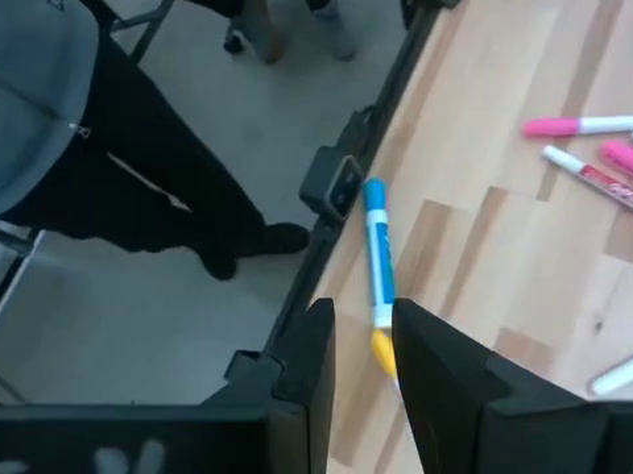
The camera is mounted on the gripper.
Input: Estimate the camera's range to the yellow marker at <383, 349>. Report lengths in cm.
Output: Approx. 31.5 centimeters.
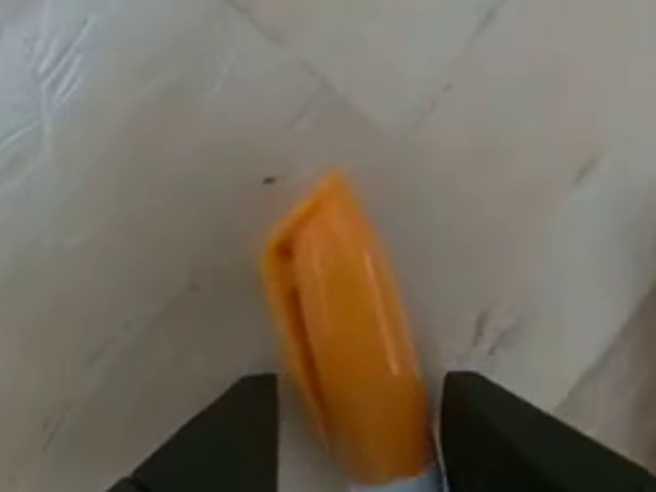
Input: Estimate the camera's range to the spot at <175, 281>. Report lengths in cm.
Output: Approx. 9.1 centimeters.
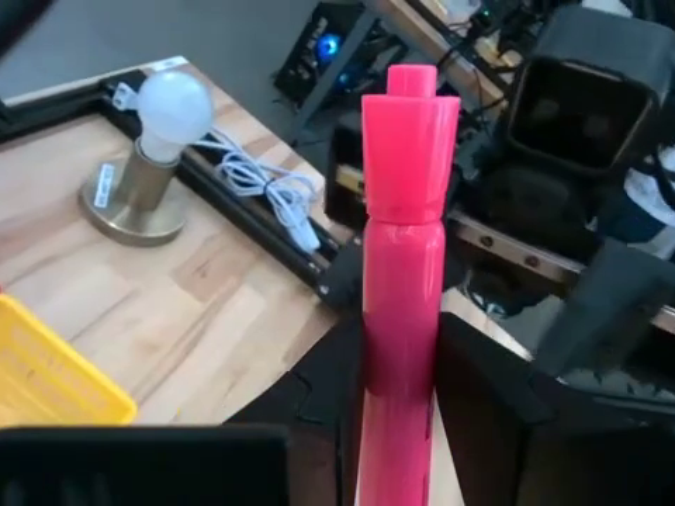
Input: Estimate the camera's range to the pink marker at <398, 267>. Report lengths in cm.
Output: Approx. 9.0 centimeters.
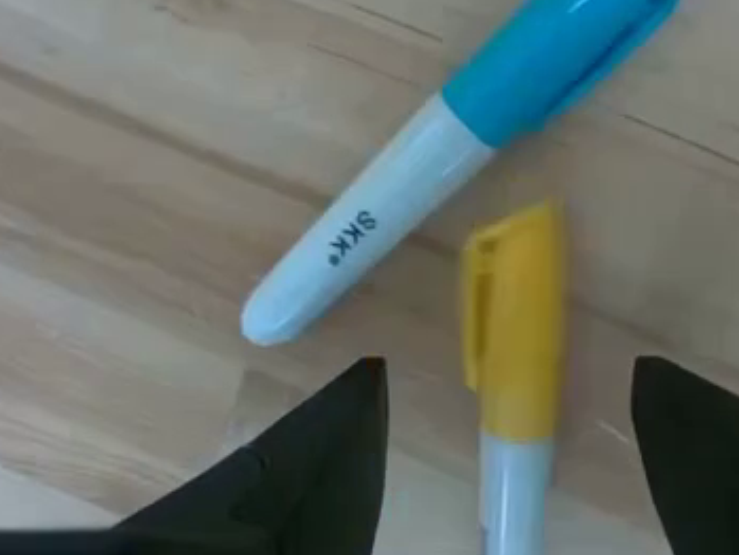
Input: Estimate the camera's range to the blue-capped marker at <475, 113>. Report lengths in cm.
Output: Approx. 9.3 centimeters.
